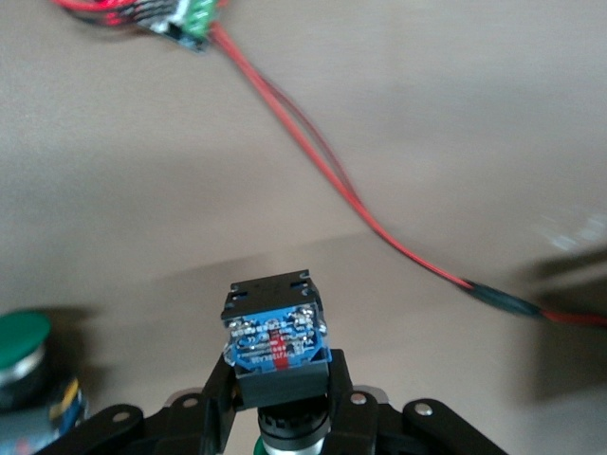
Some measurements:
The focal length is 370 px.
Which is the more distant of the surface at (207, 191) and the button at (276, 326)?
surface at (207, 191)

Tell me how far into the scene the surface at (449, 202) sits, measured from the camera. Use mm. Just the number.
206

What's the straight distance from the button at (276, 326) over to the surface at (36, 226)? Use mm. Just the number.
133

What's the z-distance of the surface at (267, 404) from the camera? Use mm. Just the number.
133

